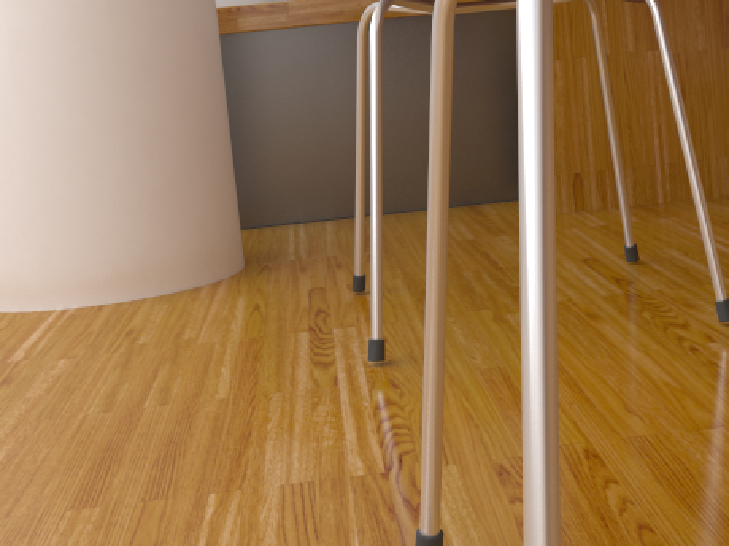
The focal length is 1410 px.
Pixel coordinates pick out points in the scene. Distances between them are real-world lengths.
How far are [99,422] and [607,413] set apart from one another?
47 cm

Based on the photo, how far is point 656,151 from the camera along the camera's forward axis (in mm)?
2384

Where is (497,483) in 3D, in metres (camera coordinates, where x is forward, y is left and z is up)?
(1.02, -0.10, -0.15)

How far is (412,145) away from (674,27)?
54 cm

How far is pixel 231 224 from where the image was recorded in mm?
2093

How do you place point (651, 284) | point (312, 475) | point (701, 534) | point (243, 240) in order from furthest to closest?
1. point (243, 240)
2. point (651, 284)
3. point (312, 475)
4. point (701, 534)

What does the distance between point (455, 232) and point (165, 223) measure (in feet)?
1.75

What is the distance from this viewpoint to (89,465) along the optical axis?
1.18 m

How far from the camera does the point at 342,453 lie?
114 centimetres

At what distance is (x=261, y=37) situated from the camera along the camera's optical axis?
2.57 metres

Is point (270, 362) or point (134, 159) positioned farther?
point (134, 159)

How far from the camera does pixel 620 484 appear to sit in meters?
0.99

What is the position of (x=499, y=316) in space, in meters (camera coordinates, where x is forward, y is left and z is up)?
(1.60, -0.15, -0.05)

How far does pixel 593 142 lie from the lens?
2376mm

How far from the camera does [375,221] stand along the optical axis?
1.42 m

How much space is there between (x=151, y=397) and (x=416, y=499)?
456mm

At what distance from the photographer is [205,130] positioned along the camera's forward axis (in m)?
2.03

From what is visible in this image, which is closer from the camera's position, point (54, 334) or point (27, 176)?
point (54, 334)

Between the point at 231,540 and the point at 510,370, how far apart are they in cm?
45

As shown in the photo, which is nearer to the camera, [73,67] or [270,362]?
[270,362]

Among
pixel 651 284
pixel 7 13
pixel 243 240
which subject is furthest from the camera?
pixel 243 240

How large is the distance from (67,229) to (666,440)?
1.08 m

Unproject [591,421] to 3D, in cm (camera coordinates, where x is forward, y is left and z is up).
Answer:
(115, -18, -12)
